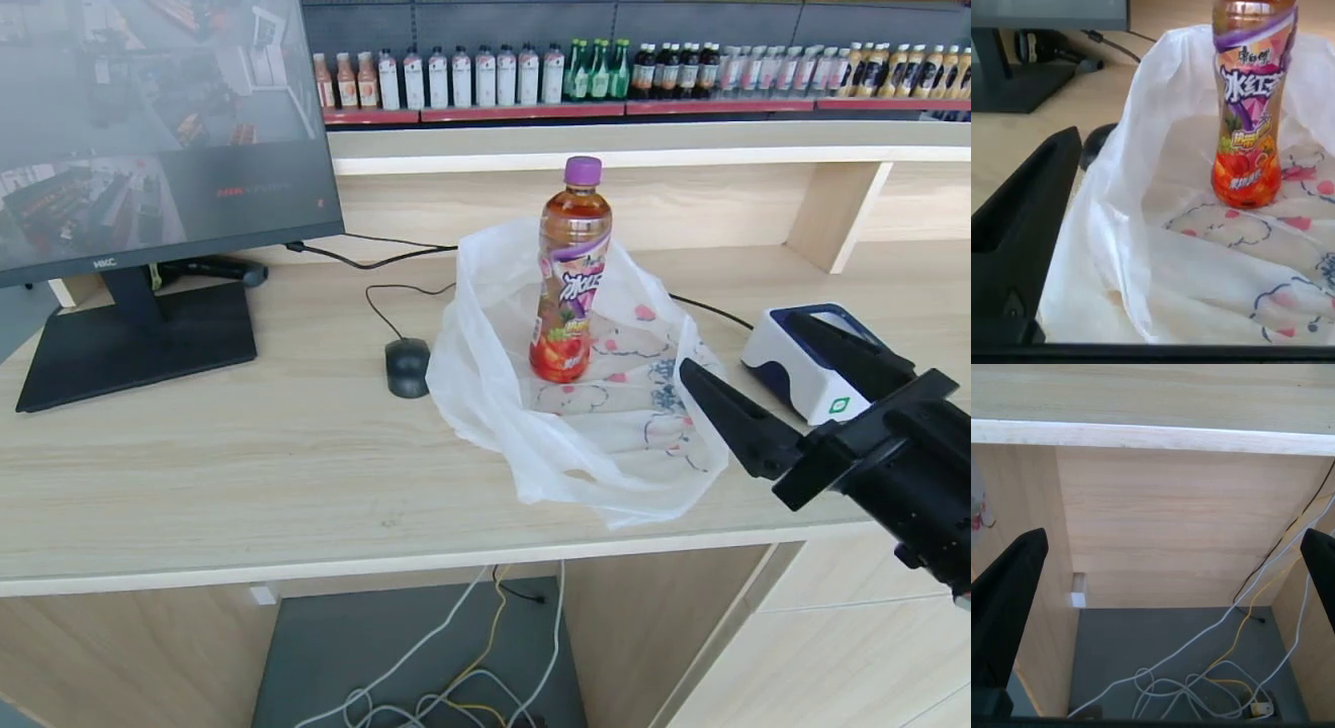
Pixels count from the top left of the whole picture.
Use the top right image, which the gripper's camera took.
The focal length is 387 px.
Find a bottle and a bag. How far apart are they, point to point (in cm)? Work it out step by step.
Bottle: at (1250, 82), depth ≈ 28.9 cm
Bag: at (1171, 282), depth ≈ 26.4 cm
Offset across the image ≈ 15.2 cm
Depth offset = 28.9 - 26.4 = 2.5 cm
Total distance = √(offset across the image² + depth offset²) = √(15.2² + 2.5²) = 15.4 cm
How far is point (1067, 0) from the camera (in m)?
0.525
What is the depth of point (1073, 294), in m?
0.237
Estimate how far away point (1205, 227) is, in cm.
33.1
